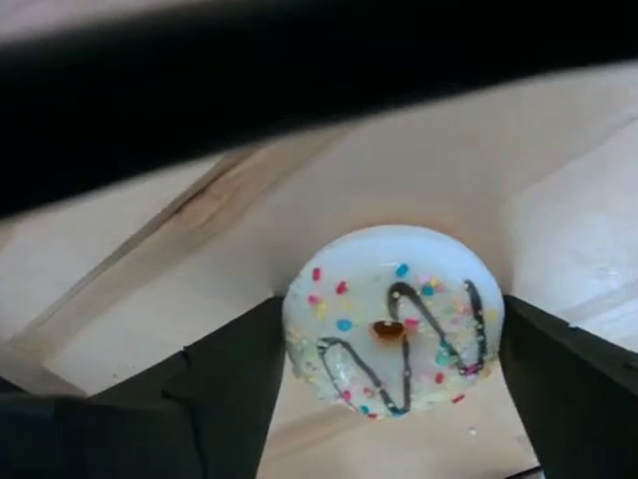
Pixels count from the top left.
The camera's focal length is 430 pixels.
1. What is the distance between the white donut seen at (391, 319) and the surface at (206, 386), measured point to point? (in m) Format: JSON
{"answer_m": 0.040}
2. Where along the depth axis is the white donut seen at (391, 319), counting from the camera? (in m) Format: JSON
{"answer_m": 0.088}
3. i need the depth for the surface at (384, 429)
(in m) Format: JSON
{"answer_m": 0.134}
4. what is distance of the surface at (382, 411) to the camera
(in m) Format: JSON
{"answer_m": 0.097}
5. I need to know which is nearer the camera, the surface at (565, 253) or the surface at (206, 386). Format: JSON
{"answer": "surface at (206, 386)"}
